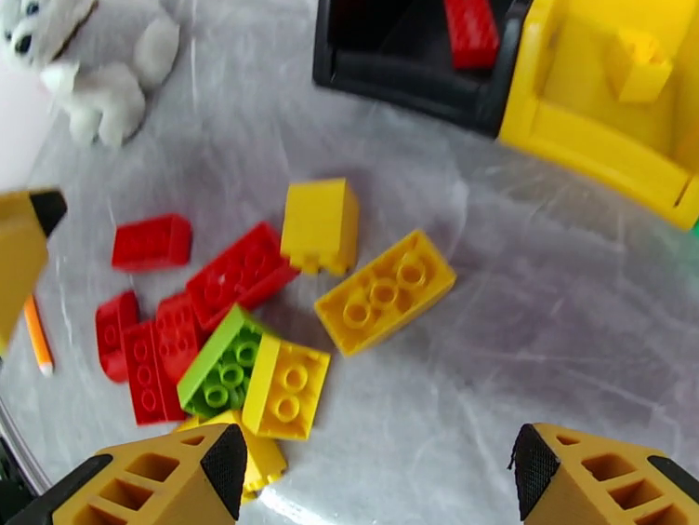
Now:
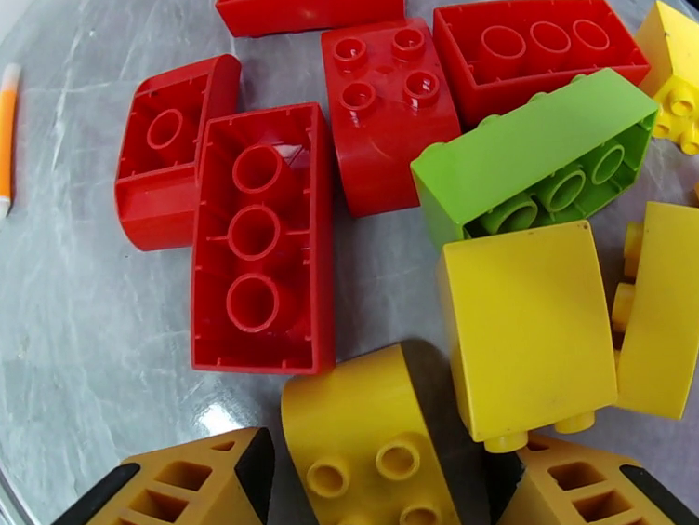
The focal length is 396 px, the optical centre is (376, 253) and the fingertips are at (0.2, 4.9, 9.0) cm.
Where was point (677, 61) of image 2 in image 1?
[284, 242]
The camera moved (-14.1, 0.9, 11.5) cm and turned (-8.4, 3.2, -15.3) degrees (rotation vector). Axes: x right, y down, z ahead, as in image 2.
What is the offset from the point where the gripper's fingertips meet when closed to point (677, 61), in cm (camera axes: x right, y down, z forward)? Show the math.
Same point in image 1: (284, 242)
Lens distortion: too large to triangulate
Depth by eye ≈ 7.8 cm
Right of the camera ≈ 9.1 cm
Down from the camera ≈ -5.7 cm
Offset = (right, down, depth) − fingertips = (9.1, -5.7, 7.8) − (0.2, 4.9, 9.0) = (8.9, -10.6, -1.2) cm
Would the fingertips close on that exact spot? no
